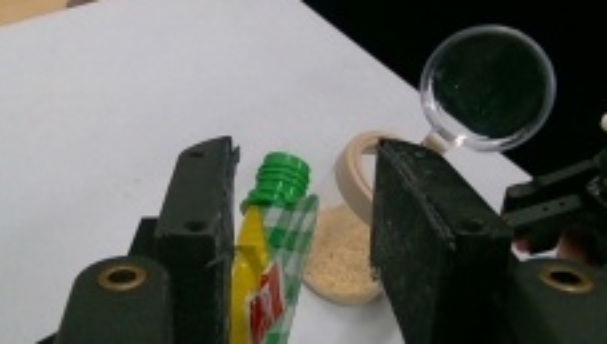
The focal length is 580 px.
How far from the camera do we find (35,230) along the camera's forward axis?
32.6 centimetres

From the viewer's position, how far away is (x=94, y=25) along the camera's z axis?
0.475 m

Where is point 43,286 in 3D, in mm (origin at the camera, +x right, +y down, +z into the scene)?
(-143, 63, 306)

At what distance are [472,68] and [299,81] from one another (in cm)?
20.9

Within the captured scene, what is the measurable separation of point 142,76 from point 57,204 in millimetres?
152

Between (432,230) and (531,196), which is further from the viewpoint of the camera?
(531,196)

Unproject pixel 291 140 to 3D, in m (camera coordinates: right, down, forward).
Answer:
(-0.011, -0.027, 0.493)

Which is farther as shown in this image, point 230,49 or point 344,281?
point 230,49

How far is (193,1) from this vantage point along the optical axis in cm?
56.7

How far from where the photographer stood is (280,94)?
20.86 inches

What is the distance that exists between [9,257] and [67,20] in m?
0.236

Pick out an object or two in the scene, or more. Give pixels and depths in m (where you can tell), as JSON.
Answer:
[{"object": "green cap", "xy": [280, 180]}, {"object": "cork-brown disc", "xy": [336, 252], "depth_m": 0.416}]

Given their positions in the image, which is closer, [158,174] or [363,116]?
[158,174]

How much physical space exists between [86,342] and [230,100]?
44.1 centimetres

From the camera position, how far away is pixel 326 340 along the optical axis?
0.373 m

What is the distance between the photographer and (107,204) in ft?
1.189

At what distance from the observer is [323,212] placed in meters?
0.436

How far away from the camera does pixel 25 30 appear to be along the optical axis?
43.3 cm
